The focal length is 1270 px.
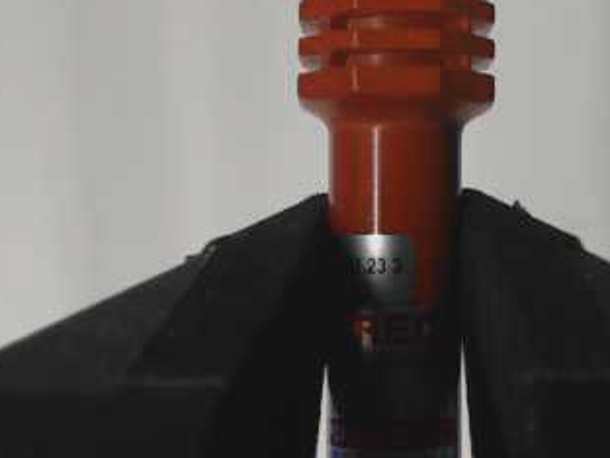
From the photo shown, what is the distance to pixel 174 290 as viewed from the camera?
4.28 inches

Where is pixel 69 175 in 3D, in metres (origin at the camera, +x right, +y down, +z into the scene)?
(-0.050, -0.011, 0.273)

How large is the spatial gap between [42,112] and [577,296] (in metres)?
0.19

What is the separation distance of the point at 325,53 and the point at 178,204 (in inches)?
4.89

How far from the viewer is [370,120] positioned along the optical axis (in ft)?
0.49

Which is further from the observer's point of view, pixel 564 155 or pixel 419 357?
pixel 564 155

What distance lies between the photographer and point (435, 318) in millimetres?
150

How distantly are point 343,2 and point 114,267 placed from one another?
13.6cm

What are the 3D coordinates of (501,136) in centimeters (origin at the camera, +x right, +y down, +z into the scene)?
(4.2, -2.0, 26.9)

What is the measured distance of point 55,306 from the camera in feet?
0.90

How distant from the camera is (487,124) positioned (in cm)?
26.9

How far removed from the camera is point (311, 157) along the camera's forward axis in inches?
10.66

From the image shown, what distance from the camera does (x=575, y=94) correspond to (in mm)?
268

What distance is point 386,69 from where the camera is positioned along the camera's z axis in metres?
0.15

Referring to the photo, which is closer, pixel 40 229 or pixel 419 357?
pixel 419 357

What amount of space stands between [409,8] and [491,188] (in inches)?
5.00

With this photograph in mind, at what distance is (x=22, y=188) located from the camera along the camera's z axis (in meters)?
0.27

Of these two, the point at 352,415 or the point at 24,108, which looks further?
the point at 24,108

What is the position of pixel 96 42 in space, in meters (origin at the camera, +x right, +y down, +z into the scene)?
(-0.044, -0.040, 0.273)

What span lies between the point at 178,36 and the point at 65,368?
190 mm

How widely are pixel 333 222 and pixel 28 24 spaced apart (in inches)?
5.59
